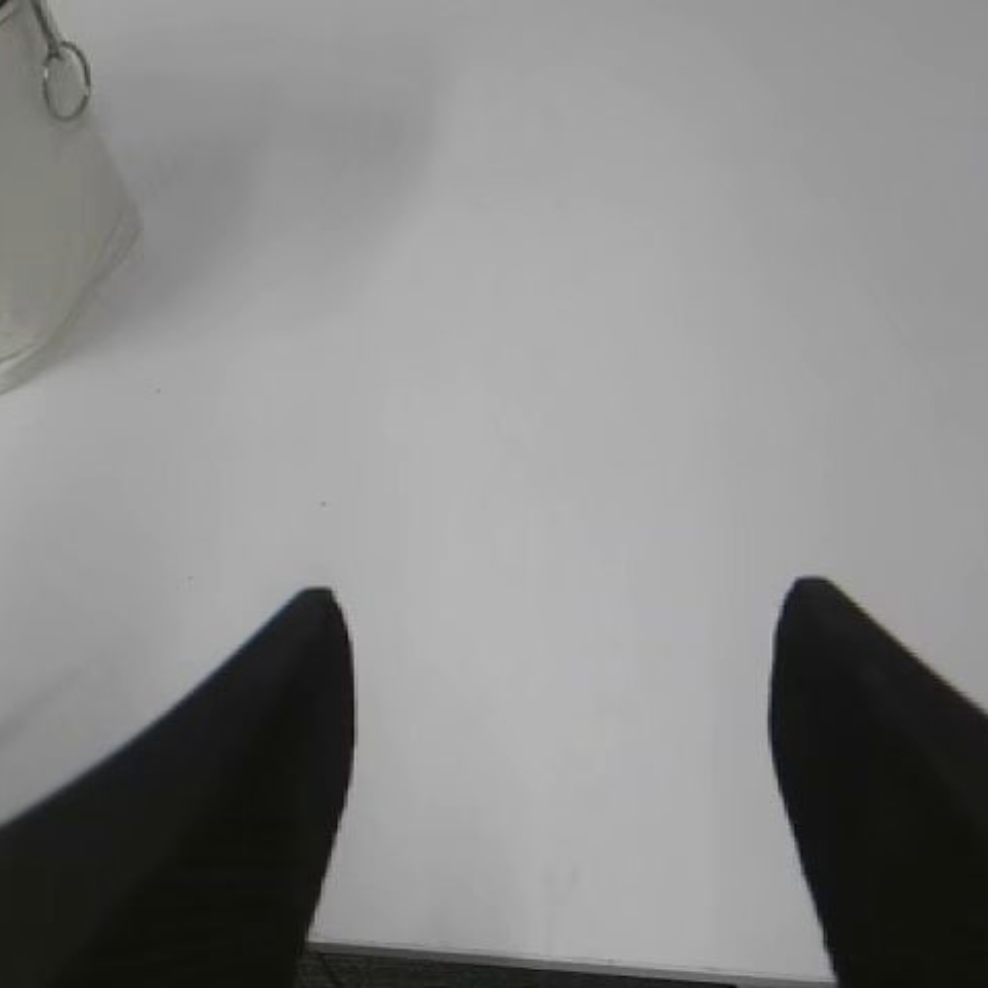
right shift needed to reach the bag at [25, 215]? no
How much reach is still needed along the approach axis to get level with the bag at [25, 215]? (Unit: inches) To be level with the bag at [25, 215], the gripper must still advance 10.7 in.
